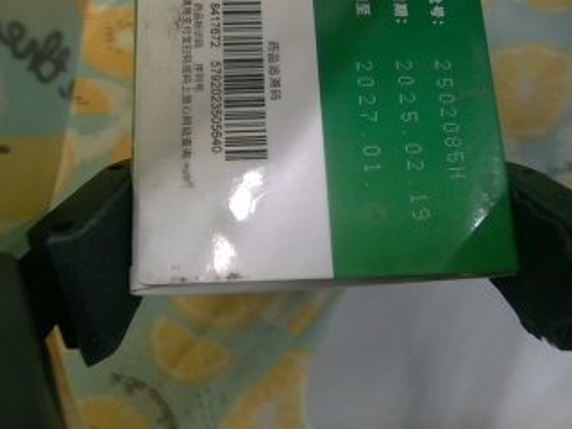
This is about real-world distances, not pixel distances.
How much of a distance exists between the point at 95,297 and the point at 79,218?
14mm

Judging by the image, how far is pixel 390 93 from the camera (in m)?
0.073

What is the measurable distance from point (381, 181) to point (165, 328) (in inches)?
4.67

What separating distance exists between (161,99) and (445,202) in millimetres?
55

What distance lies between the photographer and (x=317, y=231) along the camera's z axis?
0.220 ft

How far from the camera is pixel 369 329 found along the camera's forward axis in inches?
6.60

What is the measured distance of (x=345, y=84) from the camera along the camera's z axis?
0.072 m

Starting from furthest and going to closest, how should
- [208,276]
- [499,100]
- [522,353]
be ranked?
[499,100]
[522,353]
[208,276]

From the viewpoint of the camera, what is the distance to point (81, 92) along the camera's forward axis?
0.184 m

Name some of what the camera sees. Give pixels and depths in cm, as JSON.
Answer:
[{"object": "green-and-white box", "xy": [313, 134], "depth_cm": 7.0}]

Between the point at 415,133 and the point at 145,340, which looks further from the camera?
the point at 145,340

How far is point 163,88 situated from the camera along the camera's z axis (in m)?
0.071

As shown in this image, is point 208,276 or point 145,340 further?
point 145,340

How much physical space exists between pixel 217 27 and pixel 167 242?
41 mm

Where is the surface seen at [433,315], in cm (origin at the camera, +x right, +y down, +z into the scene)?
(6.7, 4.6, 17.5)

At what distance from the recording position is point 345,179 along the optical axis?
69 millimetres

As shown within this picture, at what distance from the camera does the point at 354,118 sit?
7.1 centimetres

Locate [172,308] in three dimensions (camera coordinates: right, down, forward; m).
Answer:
(-0.046, 0.038, 0.157)
